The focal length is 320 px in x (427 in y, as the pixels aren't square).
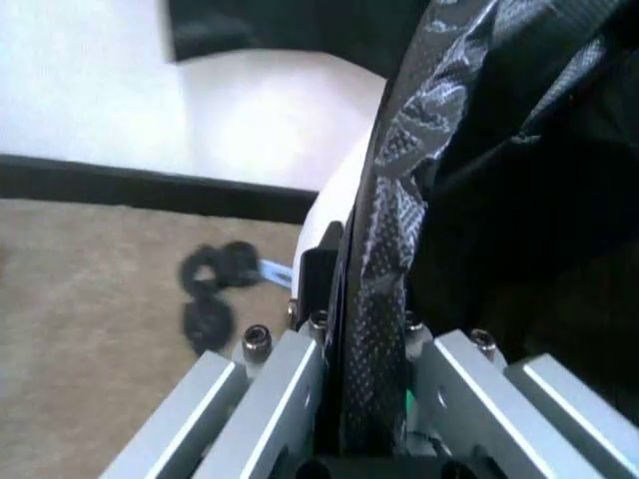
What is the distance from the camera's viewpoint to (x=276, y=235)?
0.504 meters

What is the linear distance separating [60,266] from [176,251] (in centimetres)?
12.9

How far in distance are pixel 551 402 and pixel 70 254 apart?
0.480 m

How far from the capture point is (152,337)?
375 mm

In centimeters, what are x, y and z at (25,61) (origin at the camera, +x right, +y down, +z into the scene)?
(-29.2, -13.5, 31.9)

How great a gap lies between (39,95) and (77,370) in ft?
0.732

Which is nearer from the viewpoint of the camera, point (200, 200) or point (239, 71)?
point (239, 71)

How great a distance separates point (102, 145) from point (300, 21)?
10.44 inches

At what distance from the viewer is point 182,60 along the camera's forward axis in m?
0.279

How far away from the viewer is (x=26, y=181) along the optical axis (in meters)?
0.394

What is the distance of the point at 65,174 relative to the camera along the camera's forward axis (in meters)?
0.399

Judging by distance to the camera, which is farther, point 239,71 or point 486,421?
point 239,71

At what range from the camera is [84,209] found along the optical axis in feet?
1.395

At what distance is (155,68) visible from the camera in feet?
1.137

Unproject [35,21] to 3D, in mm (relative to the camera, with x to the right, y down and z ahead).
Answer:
(-266, -155, 301)

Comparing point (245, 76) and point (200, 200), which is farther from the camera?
point (200, 200)

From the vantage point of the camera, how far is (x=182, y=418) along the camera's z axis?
0.066 meters
